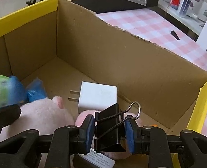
Prompt: Hey, which is nearer the camera, the black binder clip located at (107, 133) or the pink checked tablecloth located at (139, 23)?
Response: black binder clip

Prompt: How far is pixel (51, 97) located from the pink plush located at (44, 113)? [m] Digits only.
Response: 0.095

Prompt: Does the pink plush located at (44, 113) appear closer to the camera than pixel (176, 78) in this picture? (Y/N)
Response: Y.

Prompt: distance from the black binder clip located at (107, 133) to the pink checked tablecloth located at (139, 23)? [m] Digits only.
Response: 0.393

Prompt: Depth-wise, which is further back, the white plug charger located at (97, 97) or the blue cap located at (16, 90)?
Response: white plug charger

Prompt: Find which of pixel (19, 75) and pixel (23, 162) lies farther from the camera.
Response: pixel (19, 75)

Prompt: Does pixel (121, 142) fall at a range of less than 0.28 m from the camera? (Y/N)
Response: Y.

